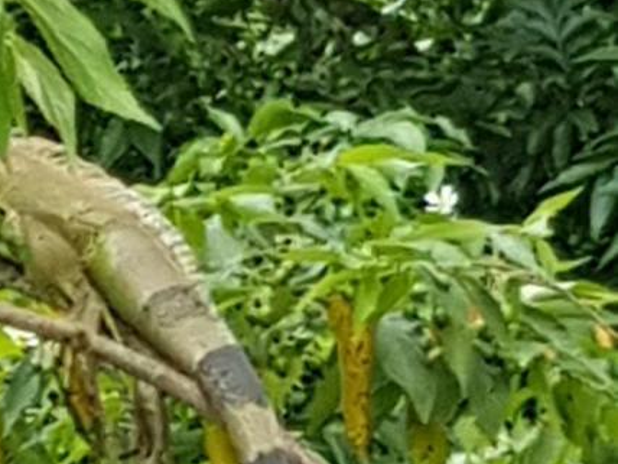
Say how far the dried yellow leaf near (x=354, y=375) is from the iguana near (x=100, y=282). Reply in plain English.
The distance is about 0.44 metres.
I'd like the distance from the camera to the dried yellow leaf near (x=354, y=375). Reply in plain English.
2.57 metres from the camera.
Let me know the depth of the iguana. Reply in plain English.
Estimated at 2.94 metres.
How far is pixel (x=111, y=200) beyond pixel (x=586, y=341) as seen from the camera? Reply in plain English.
It's 0.40 metres deeper.
How far away does pixel (x=227, y=438) sit from the point where this was shot? Reply in plain English.
It's about 2.62 metres away.
